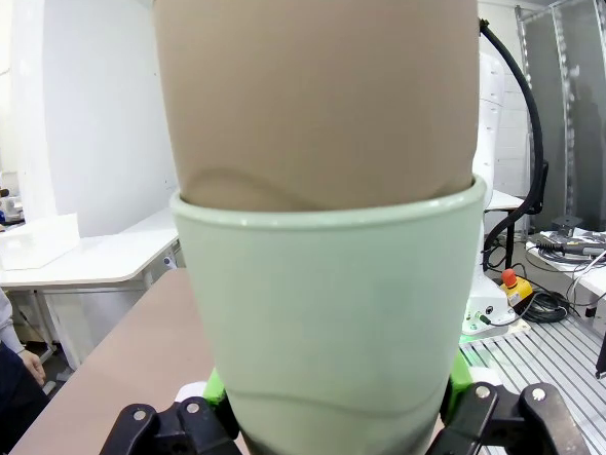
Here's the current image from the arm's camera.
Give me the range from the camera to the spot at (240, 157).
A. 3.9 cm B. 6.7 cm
B. 6.7 cm
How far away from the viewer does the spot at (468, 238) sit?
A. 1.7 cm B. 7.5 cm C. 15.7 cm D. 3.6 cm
B. 7.5 cm
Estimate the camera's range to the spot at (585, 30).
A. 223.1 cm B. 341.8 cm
A. 223.1 cm
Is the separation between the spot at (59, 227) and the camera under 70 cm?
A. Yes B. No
B. No
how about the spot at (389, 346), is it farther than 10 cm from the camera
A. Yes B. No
B. No
